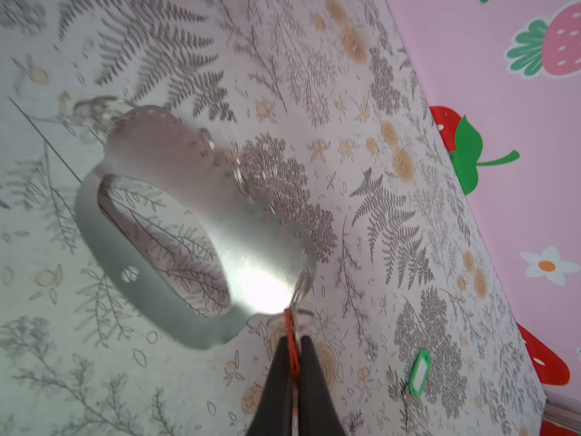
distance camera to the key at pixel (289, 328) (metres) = 0.092
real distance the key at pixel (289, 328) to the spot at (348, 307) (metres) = 0.155
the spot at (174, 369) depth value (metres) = 0.157
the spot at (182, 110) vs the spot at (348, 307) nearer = spot at (182, 110)
